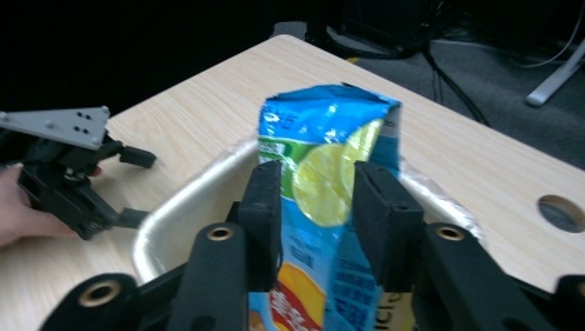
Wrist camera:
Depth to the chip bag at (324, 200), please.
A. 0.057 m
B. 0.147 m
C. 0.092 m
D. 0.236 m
B.
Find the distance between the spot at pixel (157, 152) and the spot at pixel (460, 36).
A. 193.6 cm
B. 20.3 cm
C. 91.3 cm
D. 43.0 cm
A.
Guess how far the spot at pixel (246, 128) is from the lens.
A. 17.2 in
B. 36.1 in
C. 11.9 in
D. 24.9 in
A.
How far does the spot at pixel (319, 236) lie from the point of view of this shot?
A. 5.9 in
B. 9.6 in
A.
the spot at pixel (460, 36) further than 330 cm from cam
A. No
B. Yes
A.
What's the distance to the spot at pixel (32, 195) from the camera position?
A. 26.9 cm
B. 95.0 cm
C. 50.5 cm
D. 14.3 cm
A.
